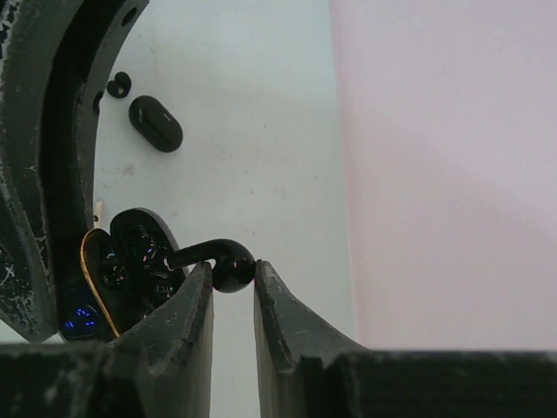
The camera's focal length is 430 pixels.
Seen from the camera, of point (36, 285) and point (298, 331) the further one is point (36, 285).
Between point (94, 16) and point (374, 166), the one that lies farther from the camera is point (374, 166).
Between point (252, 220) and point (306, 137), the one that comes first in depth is point (252, 220).
